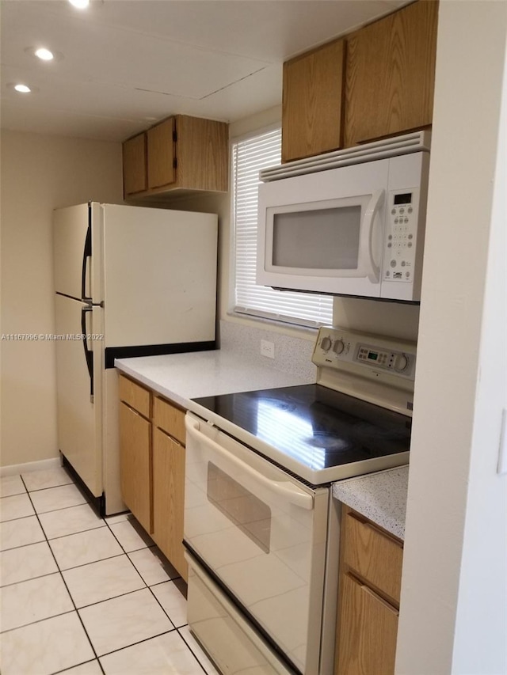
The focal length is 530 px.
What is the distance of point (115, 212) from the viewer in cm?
271

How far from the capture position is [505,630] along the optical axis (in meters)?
1.08

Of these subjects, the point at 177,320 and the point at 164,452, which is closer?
the point at 164,452

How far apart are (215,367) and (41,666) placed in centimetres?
140

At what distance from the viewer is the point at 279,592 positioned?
1.51m

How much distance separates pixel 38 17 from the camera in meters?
1.69

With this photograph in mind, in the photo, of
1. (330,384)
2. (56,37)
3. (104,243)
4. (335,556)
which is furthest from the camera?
(104,243)

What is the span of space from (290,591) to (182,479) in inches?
34.0

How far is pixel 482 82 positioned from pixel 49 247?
3125mm

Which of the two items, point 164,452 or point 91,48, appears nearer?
point 91,48

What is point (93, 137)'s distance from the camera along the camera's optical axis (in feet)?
11.1

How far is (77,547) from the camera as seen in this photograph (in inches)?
105

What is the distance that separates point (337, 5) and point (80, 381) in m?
2.29

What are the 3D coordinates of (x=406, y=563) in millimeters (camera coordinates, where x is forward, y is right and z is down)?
(1031, 300, 442)

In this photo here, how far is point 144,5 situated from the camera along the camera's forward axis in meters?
1.59

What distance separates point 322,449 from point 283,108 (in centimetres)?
127

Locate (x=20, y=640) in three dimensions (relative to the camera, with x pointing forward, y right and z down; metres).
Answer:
(2.04, -0.90, 1.18)

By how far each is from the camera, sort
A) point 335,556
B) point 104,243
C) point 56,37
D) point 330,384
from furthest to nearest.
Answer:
point 104,243 > point 330,384 > point 56,37 > point 335,556

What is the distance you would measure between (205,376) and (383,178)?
1.28 m

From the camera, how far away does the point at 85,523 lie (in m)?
2.91

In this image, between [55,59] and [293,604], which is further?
[55,59]

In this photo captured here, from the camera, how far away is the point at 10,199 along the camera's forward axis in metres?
3.29

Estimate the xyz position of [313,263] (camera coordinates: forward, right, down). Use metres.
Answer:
(1.83, 0.21, -0.26)
